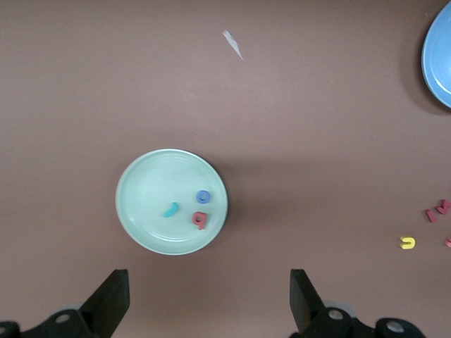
How far do I shift left or right to line up with the green plate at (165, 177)? -> 104 millimetres left.
What distance along the pointing axis separates the jaws from the green plate? -> 336 millimetres.
Is the green plate higher or lower than the gripper's aim point in the wrist camera, and by what distance? -> 23 millimetres up.
